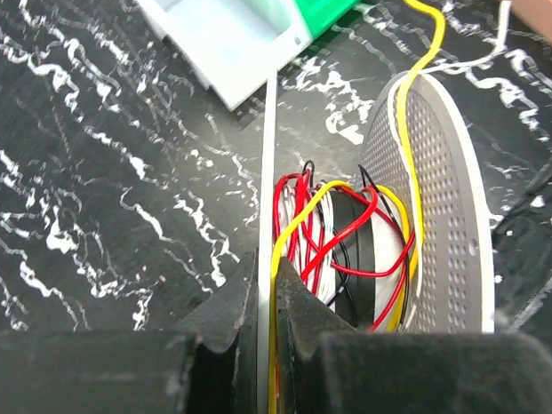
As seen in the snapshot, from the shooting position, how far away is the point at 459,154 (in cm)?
12.5

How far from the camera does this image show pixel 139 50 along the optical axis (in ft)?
1.56

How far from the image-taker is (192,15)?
47.4 cm

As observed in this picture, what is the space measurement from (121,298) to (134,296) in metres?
0.02

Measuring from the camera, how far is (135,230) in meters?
0.44

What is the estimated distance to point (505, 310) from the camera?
1.300ft

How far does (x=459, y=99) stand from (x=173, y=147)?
0.33 m

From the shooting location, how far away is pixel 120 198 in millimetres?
444

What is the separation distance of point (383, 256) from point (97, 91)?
433 millimetres

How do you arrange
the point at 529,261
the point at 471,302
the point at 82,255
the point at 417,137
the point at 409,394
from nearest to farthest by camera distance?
1. the point at 409,394
2. the point at 471,302
3. the point at 417,137
4. the point at 529,261
5. the point at 82,255

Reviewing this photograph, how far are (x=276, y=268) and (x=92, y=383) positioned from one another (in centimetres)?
9.1

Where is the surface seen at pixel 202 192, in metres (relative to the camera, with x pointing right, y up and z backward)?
(-0.084, 0.017, -0.439)

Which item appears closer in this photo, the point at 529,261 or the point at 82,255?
the point at 529,261

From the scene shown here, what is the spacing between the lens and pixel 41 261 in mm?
438

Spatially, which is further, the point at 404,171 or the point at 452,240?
the point at 404,171

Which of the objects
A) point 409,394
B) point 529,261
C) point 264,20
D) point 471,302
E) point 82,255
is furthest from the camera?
point 264,20

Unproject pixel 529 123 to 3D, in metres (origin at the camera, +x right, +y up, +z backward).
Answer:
(0.282, 0.093, -0.426)

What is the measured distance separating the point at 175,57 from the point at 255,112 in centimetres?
12.4

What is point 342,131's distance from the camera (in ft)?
1.44

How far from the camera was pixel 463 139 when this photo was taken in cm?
12.4

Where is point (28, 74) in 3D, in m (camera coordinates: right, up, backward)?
(-0.312, 0.168, -0.480)

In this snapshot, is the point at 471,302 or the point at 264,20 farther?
the point at 264,20
